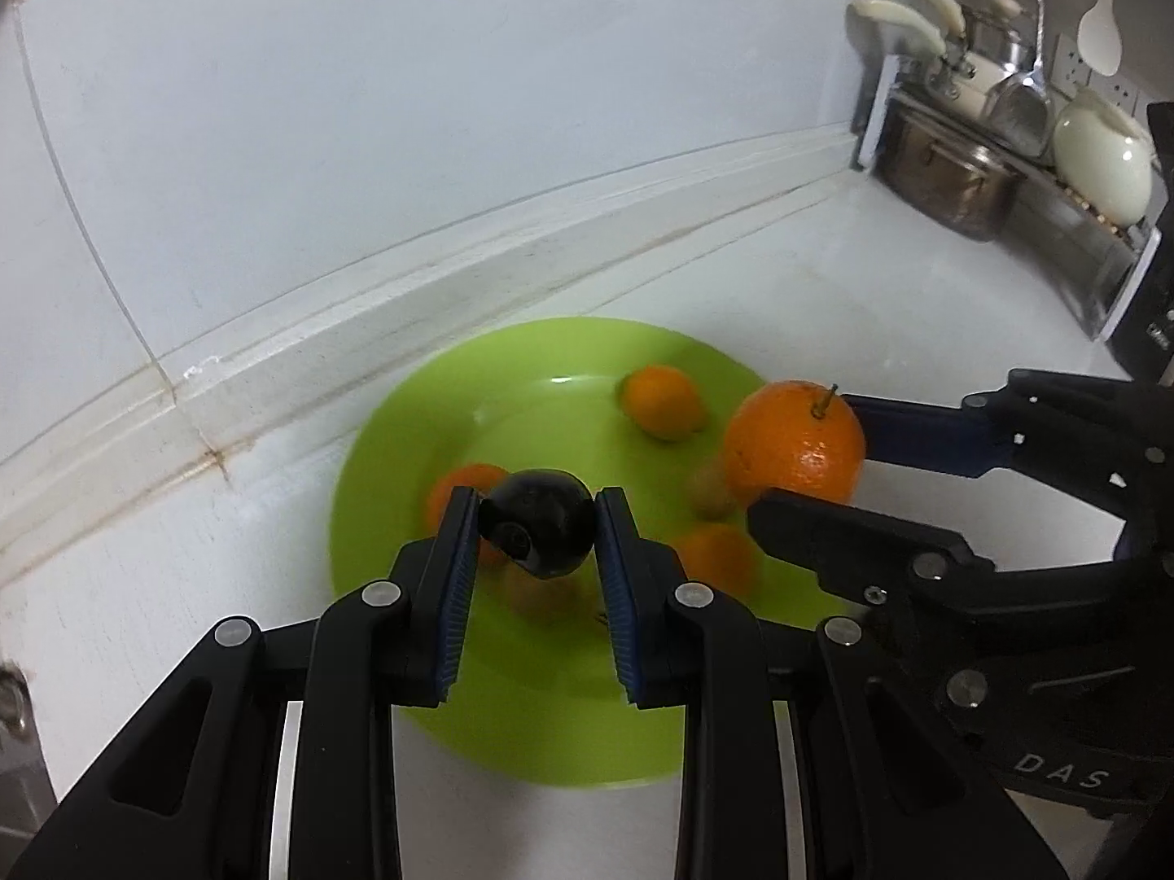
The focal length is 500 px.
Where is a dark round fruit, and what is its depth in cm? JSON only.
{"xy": [538, 532], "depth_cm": 10.5}
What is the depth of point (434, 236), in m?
0.248
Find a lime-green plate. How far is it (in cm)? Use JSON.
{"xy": [543, 741], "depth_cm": 12.9}
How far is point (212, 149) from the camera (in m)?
0.152
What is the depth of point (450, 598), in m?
0.082
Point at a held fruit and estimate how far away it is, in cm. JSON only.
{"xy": [717, 554], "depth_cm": 15.9}
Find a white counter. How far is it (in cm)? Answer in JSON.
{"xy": [868, 277], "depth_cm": 33.2}
